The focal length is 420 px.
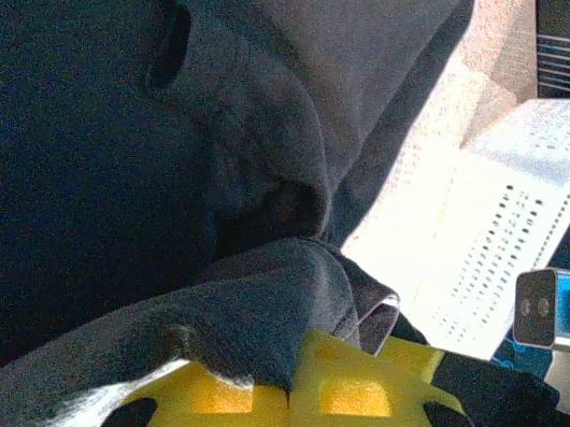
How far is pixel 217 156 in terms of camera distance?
0.17 m

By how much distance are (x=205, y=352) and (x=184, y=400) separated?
0.64 inches

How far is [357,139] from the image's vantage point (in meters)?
0.21

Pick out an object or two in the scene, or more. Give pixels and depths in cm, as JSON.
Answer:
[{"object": "white perforated basket", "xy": [509, 224], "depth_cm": 39.7}]

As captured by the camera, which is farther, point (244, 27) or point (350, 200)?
point (350, 200)

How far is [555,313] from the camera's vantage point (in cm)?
21.2

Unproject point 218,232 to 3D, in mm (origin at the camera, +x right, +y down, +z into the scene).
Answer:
(-30, 9, 192)

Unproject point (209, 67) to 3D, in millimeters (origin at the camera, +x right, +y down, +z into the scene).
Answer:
(-26, -51, 143)

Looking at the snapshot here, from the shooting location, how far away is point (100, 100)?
5.20 inches

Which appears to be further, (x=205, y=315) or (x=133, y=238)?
(x=133, y=238)

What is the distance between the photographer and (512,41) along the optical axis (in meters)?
0.40

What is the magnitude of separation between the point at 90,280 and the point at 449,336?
1.565 ft

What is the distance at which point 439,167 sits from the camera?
402 millimetres

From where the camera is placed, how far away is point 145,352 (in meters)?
0.09

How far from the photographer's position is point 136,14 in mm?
128

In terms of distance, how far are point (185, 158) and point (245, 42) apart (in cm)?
5.0

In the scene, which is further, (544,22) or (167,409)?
(544,22)

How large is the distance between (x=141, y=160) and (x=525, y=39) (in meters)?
0.44
